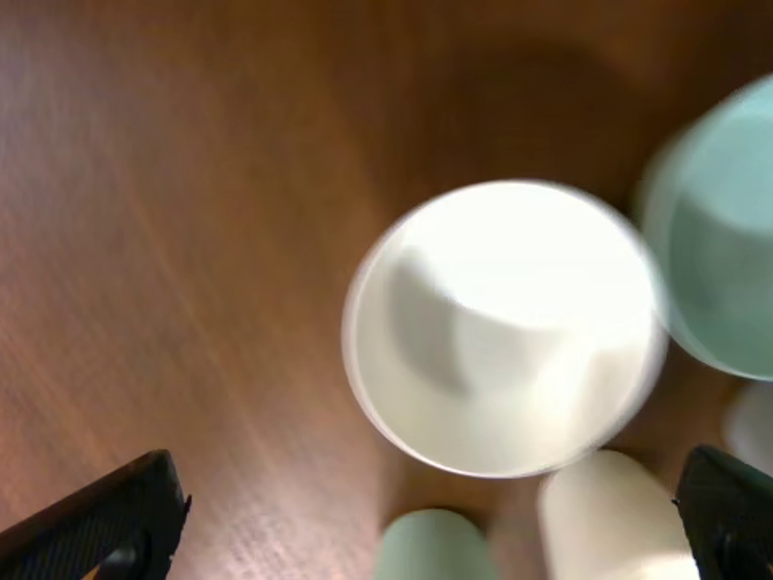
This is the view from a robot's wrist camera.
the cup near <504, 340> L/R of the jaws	right
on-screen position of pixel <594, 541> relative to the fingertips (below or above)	below
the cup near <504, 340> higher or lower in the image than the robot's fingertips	higher
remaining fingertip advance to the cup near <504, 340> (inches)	6
